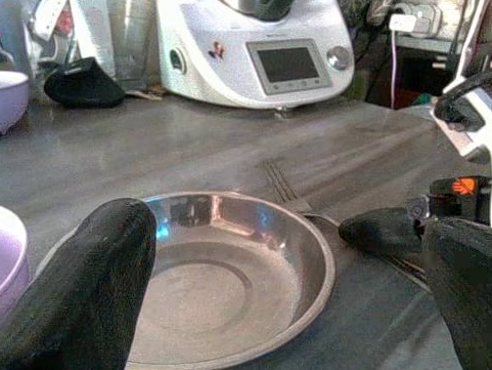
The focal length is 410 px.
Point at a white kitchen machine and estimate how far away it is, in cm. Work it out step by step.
Position in the image: (254, 35)
Opposite edges: (159, 32), (347, 32)
Size in the image = 347 - 159 = 188 px
Real size ≈ 29.9 cm
Distance from the camera = focal length · real size / size in the image = 410 · 29.9 / 188 = 65.2 cm
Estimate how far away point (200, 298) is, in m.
0.243
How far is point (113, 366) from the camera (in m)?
0.075
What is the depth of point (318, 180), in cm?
40.1
